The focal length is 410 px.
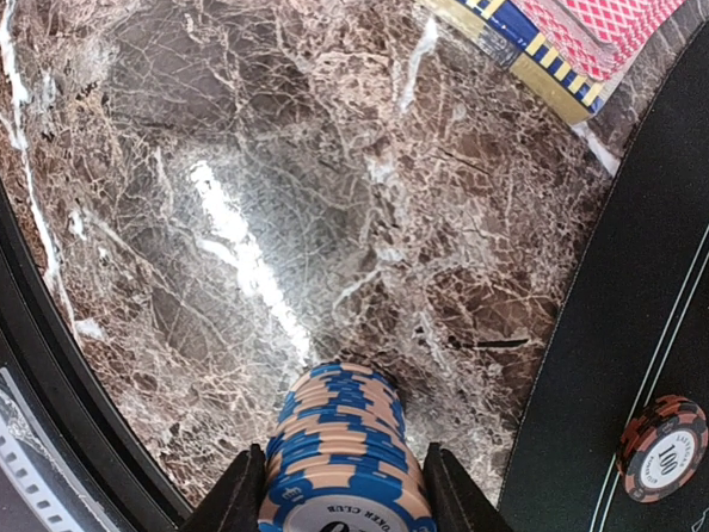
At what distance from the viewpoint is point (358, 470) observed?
7.4 centimetres

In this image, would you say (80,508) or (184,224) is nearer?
(184,224)

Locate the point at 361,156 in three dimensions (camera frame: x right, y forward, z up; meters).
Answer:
(0.002, 0.120, 0.033)

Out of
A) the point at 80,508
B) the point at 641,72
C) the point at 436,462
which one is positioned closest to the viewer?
the point at 436,462

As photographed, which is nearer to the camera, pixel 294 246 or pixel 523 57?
pixel 523 57

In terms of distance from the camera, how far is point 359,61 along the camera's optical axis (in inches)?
4.52

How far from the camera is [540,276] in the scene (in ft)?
0.394

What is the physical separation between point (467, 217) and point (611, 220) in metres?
0.049

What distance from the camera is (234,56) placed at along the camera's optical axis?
0.386ft

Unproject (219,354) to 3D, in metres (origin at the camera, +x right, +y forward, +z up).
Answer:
(-0.047, 0.134, -0.031)

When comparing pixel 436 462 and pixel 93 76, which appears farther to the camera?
pixel 93 76

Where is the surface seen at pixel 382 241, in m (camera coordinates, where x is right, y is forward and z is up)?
(0.008, 0.123, 0.007)

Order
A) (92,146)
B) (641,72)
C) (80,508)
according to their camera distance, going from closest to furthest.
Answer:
(641,72)
(92,146)
(80,508)

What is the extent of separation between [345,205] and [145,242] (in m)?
0.072

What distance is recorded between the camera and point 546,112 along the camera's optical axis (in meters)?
0.112

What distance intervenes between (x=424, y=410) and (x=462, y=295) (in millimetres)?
41

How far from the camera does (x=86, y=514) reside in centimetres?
15.3

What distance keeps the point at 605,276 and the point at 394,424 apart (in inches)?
3.21

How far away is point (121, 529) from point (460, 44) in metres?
0.255

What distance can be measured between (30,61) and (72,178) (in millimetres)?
64

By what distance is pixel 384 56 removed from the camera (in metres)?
0.114

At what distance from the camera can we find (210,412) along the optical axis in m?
0.138

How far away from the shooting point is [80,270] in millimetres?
134
